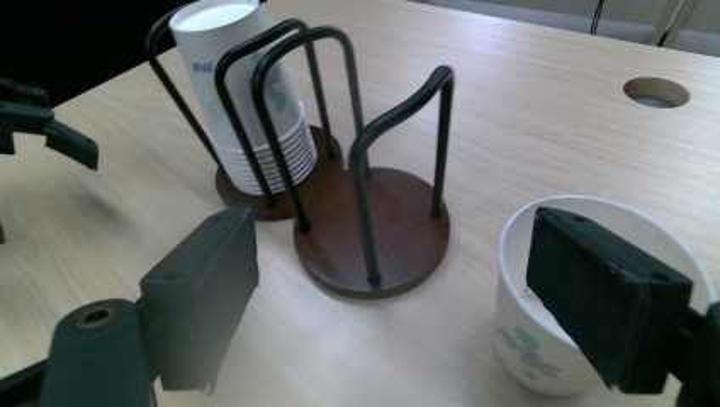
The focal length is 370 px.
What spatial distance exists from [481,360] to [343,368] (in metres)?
0.075

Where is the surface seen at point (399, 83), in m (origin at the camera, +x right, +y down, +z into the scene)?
(0.043, -0.125, 0.387)

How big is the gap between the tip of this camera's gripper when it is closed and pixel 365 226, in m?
0.065

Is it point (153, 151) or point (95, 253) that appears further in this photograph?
point (153, 151)

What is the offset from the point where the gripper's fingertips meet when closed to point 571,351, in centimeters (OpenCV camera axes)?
(6.7, 4.7, 1.9)

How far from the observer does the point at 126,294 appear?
0.832 feet

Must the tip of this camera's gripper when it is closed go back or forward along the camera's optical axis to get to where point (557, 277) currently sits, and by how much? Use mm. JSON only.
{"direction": "back", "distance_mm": 27}

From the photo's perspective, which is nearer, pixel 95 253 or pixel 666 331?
pixel 666 331

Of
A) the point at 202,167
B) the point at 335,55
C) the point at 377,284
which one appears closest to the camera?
the point at 377,284

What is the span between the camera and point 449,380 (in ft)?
0.633

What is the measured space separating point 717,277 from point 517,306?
0.543 ft

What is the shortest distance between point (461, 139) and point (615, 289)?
0.262 m

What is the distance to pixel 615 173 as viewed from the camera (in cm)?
27.1

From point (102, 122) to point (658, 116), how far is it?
0.546 metres

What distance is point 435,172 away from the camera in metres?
0.219

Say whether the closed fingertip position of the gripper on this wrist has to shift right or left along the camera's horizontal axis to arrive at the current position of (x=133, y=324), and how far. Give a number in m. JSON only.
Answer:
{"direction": "left", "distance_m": 0.045}

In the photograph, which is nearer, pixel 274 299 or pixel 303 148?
pixel 274 299

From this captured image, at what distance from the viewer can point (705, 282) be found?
0.133 meters

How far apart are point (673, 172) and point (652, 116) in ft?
0.219

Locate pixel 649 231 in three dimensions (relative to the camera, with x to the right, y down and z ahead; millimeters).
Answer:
(120, 12, 152)

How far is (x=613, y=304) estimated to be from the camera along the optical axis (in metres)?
0.068

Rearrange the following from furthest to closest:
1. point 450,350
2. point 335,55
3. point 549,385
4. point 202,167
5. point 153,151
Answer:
point 335,55, point 153,151, point 202,167, point 450,350, point 549,385

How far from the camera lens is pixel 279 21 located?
0.538 meters

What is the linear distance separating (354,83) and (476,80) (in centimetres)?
19.6

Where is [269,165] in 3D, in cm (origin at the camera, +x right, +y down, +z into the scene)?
(-6.4, -2.7, 26.2)

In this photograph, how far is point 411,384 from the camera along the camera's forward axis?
19.4cm

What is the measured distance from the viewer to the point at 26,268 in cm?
28.1
